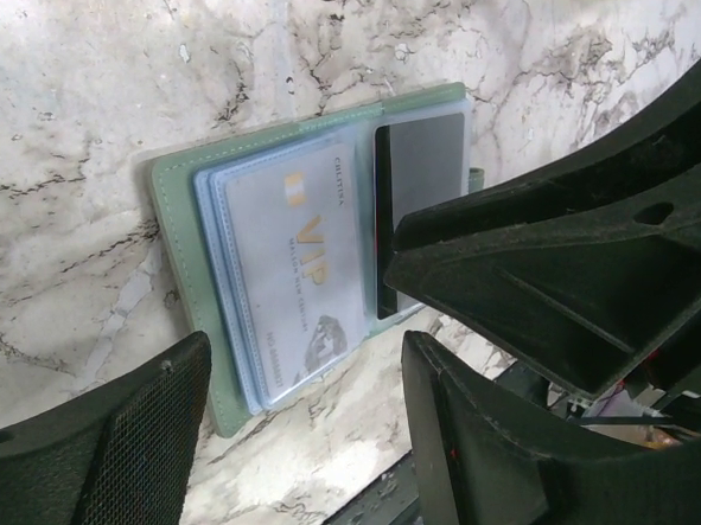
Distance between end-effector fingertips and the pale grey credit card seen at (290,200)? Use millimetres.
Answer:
~54 mm
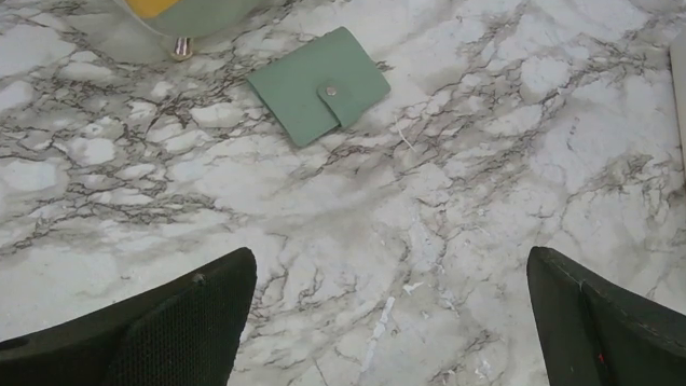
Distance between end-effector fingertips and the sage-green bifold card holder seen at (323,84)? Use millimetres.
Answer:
~292 mm
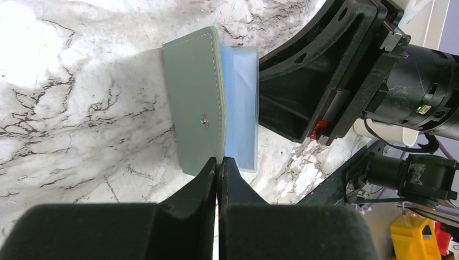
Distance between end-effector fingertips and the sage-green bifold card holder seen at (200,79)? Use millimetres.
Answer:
~54 mm
